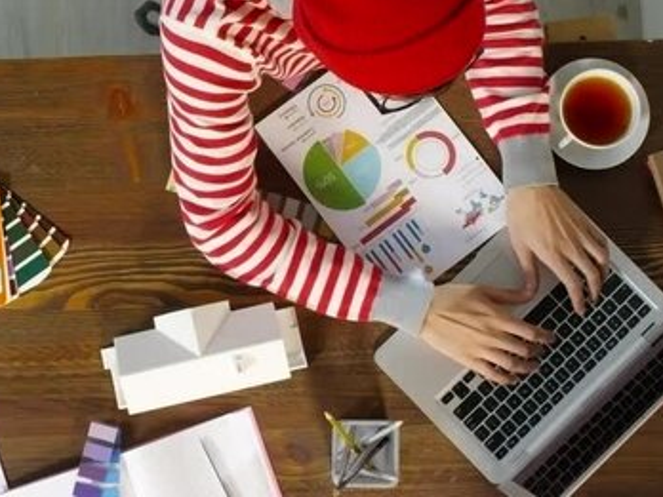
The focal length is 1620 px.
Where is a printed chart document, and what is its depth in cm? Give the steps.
Location: (387, 176)
Edges: (277, 109), (488, 237)
Apparent span = √((488 − 277)² + (237 − 109)²) = 247 px
True span ≈ 31.0 cm
Depth = focal length × true span / apparent span = 1620 × 31.0 / 247 = 203.3 cm
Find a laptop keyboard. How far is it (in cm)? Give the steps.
Location: (555, 366)
Edges: (469, 431), (633, 290)
Apparent span = √((633 − 469)² + (431 − 290)²) = 216 px
True span ≈ 26.4 cm
Depth = focal length × true span / apparent span = 1620 × 26.4 / 216 = 198.0 cm
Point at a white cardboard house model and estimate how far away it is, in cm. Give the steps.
Location: (202, 355)
Edges: (109, 372), (298, 334)
Apparent span = √((298 − 109)² + (372 − 334)²) = 193 px
True span ≈ 23.4 cm
Depth = focal length × true span / apparent span = 1620 × 23.4 / 193 = 196.4 cm
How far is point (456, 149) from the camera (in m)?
2.04
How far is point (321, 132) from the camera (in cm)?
203.2
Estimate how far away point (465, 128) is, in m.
2.04
